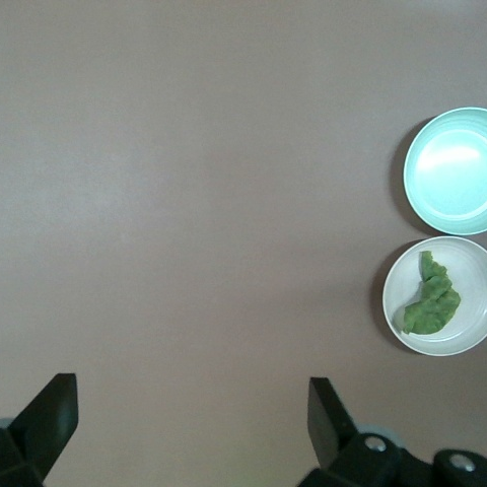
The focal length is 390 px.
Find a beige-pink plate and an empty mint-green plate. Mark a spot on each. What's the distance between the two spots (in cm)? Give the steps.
Beige-pink plate: at (479, 293), depth ≈ 64.7 cm
Empty mint-green plate: at (465, 170), depth ≈ 63.2 cm
Offset in the image plane ≈ 20.3 cm
Depth offset = 64.7 - 63.2 = 1.5 cm
Distance = √(offset in the image plane² + depth offset²) = √(20.3² + 1.5²) = 20.4 cm
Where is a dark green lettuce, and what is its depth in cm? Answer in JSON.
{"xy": [431, 297], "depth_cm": 63.4}
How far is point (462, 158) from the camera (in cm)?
63.0
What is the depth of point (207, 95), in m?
0.624
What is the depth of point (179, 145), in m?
0.631
